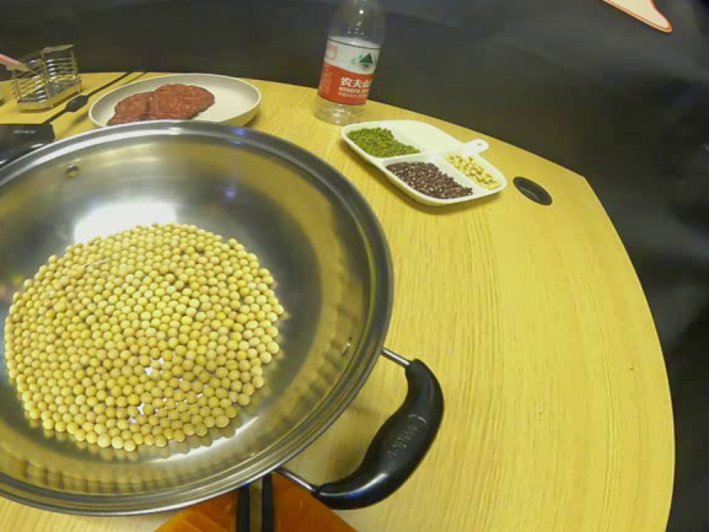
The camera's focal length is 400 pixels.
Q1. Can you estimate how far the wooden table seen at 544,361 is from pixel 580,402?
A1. Estimated: 4.8 cm.

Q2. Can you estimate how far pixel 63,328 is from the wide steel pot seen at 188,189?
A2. Estimated: 12.9 cm.

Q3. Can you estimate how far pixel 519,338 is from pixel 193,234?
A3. Estimated: 24.8 cm.

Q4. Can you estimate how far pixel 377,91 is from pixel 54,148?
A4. Estimated: 46.0 cm.

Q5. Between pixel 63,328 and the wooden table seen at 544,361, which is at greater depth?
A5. Looks like the wooden table seen at 544,361.

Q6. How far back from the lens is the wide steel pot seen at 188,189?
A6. It's roughly 23.9 cm from the lens.

